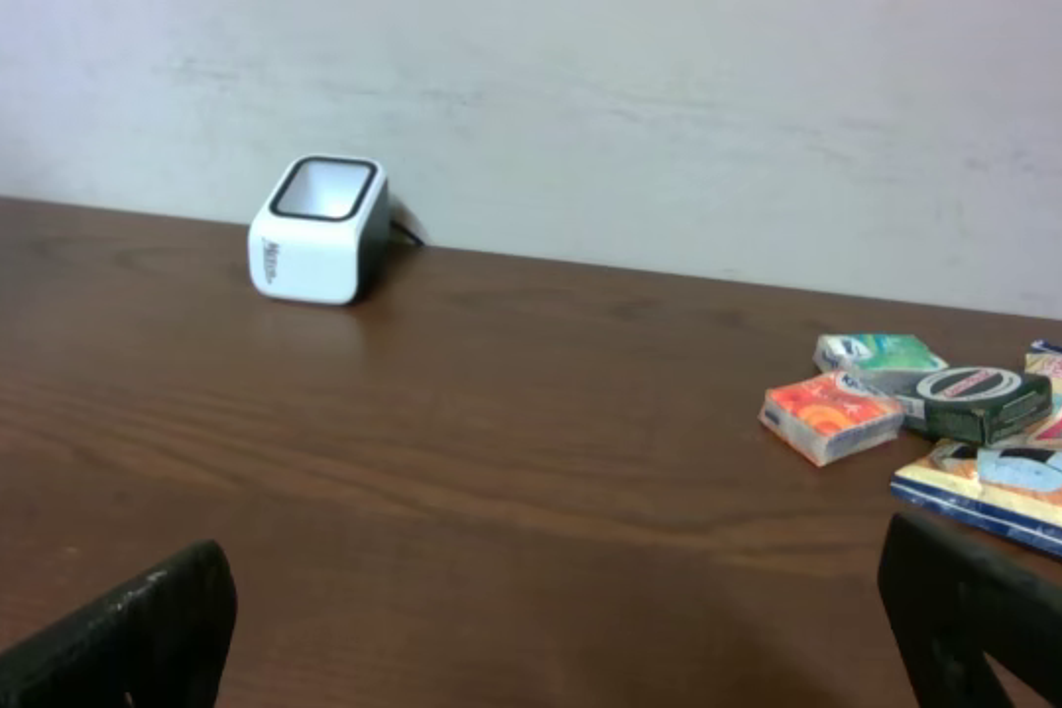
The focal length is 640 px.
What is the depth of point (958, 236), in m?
0.563
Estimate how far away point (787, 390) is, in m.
0.405
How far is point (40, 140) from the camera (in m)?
0.630
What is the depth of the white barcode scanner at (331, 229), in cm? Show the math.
Actual size ≈ 11.0 cm
Edge pixels: (251, 224), (388, 234)
Size in the image = √((388 - 251)² + (234 - 224)²) = 137 px
Depth = focal length × actual size / size in the image = 640 × 11.0 / 137 = 51.4 cm
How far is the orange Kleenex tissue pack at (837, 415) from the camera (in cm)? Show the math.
Actual size ≈ 7.5 cm
Edge pixels: (778, 432), (894, 399)
Size in the image = √((894 - 778)² + (432 - 399)²) = 121 px
Depth = focal length × actual size / size in the image = 640 × 7.5 / 121 = 39.7 cm
